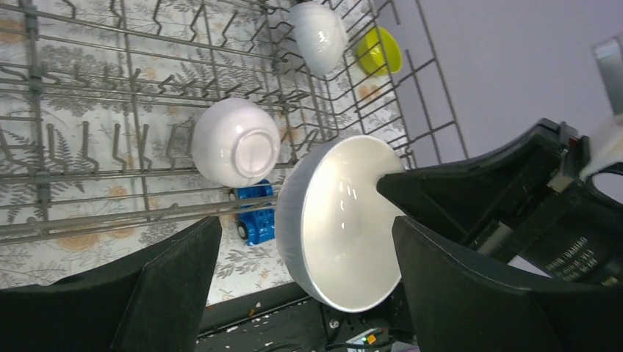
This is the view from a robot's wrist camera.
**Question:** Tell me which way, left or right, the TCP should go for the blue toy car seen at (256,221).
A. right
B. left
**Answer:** B.

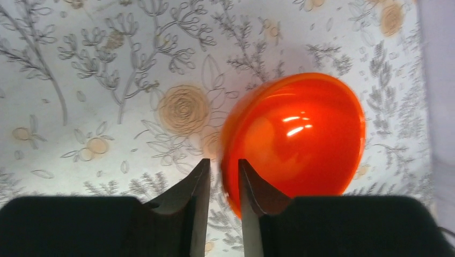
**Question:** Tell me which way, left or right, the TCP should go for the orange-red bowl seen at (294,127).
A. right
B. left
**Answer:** A.

